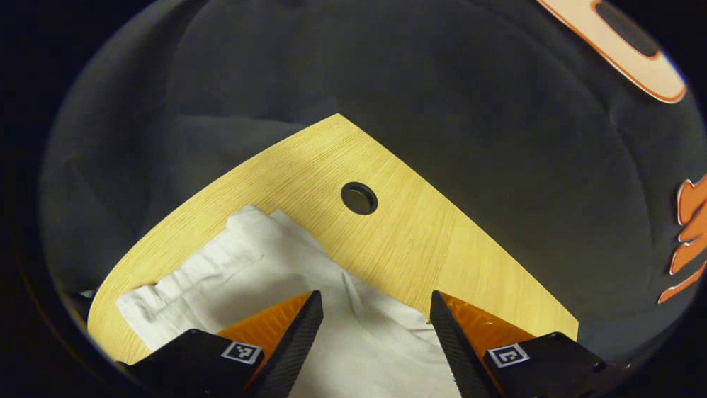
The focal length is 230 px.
Query: Let me know the depth of the white trousers seen at (350, 362).
Result: 0.179 meters
Query: Let me know the depth of point (200, 290).
Result: 0.161 meters
Query: Let me know the depth of point (227, 295).
Result: 0.171 meters
